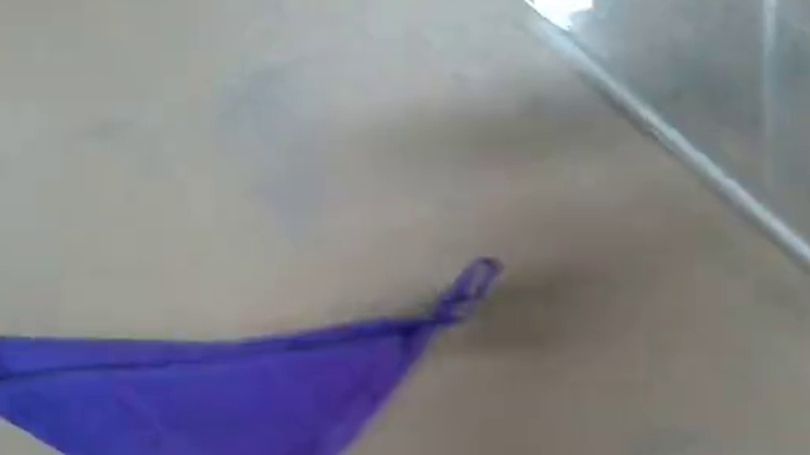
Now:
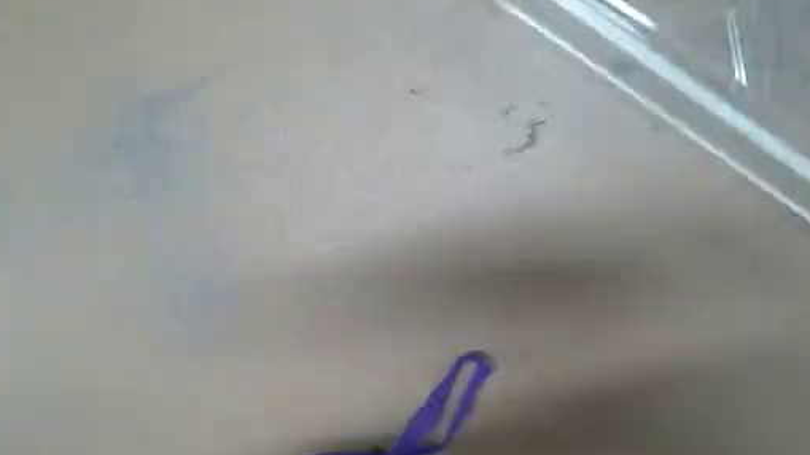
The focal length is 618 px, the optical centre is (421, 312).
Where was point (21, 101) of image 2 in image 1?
[173, 63]
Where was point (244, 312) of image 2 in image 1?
[332, 223]
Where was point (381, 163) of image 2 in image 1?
[432, 125]
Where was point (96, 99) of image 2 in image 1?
[228, 66]
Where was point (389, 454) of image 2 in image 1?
[425, 321]
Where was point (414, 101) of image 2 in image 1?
[458, 83]
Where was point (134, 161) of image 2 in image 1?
[256, 113]
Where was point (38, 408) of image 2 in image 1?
[186, 281]
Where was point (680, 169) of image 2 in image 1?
[636, 143]
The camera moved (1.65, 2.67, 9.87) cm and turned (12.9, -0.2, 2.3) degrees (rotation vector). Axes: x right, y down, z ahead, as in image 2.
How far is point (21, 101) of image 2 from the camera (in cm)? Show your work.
Match in image 1: (173, 63)
Lens distortion: small
With the camera's turn undone = (173, 63) rotated by (-12.9, 0.2, -2.3) degrees = (184, 223)
Parallax in x = 184 - 21 = 163 px
Pixels from centre = 184 - 421 = -237 px
Depth = (focal length · move right - pixels from centre · move ahead) / parallax = (618 · 1.65 - (-237) · 9.87) / 163 = (1019.7 - (-2339.19)) / 163 = 3358.89 / 163 = 20.6 cm
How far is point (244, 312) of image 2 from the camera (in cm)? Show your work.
Match in image 1: (332, 223)
Lens distortion: small
With the camera's turn undone = (332, 223) rotated by (-12.9, 0.2, -2.3) degrees = (334, 366)
Parallax in x = 334 - 244 = 90 px
Pixels from centre = 334 - 421 = -87 px
Depth = (focal length · move right - pixels from centre · move ahead) / parallax = (618 · 1.65 - (-87) · 9.87) / 90 = (1019.7 - (-858.69)) / 90 = 1878.39 / 90 = 20.9 cm
